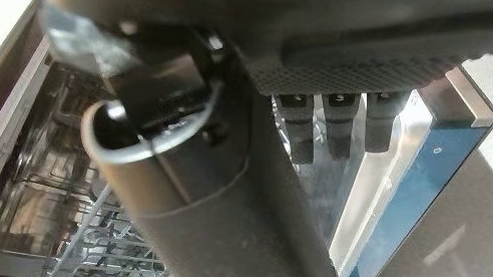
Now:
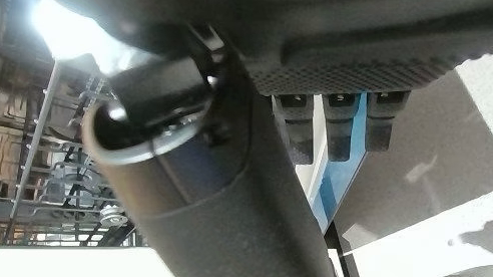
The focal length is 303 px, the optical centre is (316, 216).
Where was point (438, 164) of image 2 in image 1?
[467, 242]
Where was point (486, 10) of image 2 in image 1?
on the gripper
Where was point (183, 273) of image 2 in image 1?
on the gripper
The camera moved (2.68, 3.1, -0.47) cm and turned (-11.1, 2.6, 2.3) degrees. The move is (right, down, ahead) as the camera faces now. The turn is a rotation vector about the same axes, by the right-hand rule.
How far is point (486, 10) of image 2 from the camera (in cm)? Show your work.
Same point in image 1: it moves with the camera, so can't triangulate
Depth ~ 4.9 cm
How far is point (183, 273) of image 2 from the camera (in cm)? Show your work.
Same point in image 1: it moves with the camera, so can't triangulate
Depth ~ 6.4 cm
